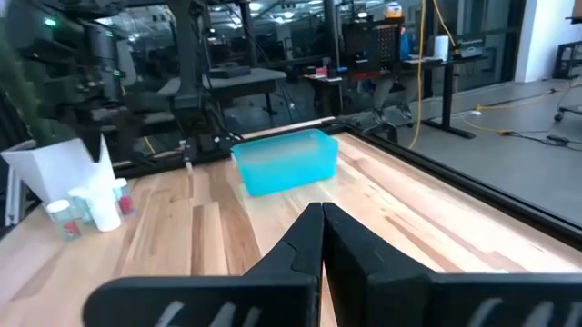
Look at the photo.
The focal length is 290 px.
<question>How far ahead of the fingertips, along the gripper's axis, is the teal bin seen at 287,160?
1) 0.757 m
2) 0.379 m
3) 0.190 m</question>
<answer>2) 0.379 m</answer>
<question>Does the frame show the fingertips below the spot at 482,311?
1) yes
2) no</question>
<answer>2) no</answer>
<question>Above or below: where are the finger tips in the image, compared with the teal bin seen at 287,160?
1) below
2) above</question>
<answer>1) below</answer>
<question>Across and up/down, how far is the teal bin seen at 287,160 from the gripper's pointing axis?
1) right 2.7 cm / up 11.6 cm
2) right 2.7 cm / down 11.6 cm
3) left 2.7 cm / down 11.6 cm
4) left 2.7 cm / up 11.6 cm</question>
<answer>3) left 2.7 cm / down 11.6 cm</answer>
